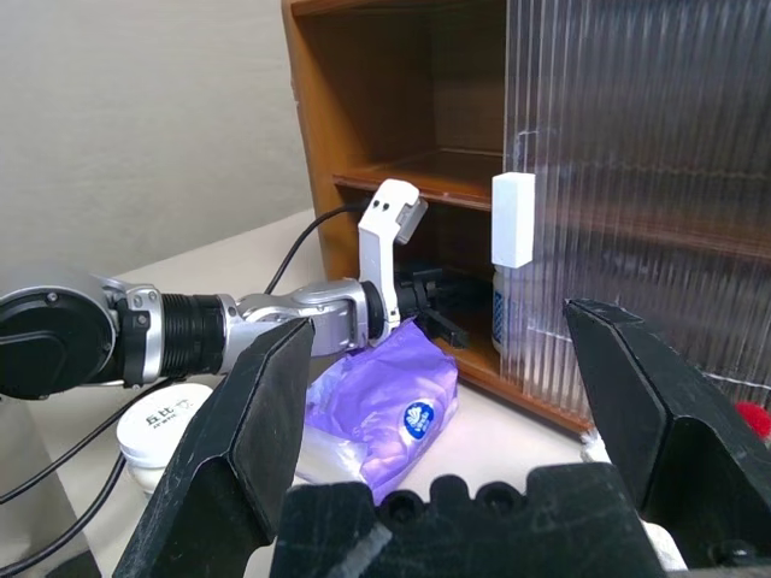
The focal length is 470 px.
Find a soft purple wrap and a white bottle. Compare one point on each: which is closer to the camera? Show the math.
Soft purple wrap: pixel (387, 397), depth ≈ 30.9 cm
White bottle: pixel (153, 424), depth ≈ 25.4 cm
Comparison: 25.4 < 30.9
Closer to the camera: white bottle
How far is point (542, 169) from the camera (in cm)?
28.4
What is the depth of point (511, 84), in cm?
27.3
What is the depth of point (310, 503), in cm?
5.9
